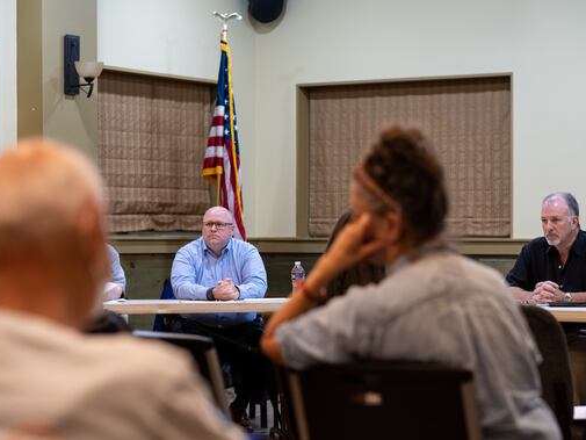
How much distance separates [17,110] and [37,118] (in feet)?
0.60

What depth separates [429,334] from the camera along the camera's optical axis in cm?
224

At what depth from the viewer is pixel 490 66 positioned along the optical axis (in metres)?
8.71

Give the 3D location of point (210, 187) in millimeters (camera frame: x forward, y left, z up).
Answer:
(9171, 708, 279)

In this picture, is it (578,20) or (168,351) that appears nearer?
(168,351)

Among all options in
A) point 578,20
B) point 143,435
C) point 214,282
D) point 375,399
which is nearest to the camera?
point 143,435

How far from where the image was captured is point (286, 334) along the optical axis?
2311 millimetres

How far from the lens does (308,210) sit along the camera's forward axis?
9593 millimetres

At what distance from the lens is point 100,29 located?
808cm

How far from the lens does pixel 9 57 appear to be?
7542mm

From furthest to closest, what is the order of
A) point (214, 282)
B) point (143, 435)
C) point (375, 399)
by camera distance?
point (214, 282), point (375, 399), point (143, 435)

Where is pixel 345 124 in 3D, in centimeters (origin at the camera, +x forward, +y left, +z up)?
(943, -46, 84)

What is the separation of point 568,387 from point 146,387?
272cm

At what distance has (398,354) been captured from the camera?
2.26 m

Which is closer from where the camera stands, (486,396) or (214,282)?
(486,396)

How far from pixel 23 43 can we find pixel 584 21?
4.33m

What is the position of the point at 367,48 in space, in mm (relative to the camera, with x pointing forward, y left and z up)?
(9127, -636, 1471)

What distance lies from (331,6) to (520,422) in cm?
734

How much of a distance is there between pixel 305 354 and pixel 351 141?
7.22 meters

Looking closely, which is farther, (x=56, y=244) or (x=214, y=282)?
(x=214, y=282)

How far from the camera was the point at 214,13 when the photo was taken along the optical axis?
29.3ft

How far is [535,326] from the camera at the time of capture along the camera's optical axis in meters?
3.78

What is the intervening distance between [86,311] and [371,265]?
203 cm
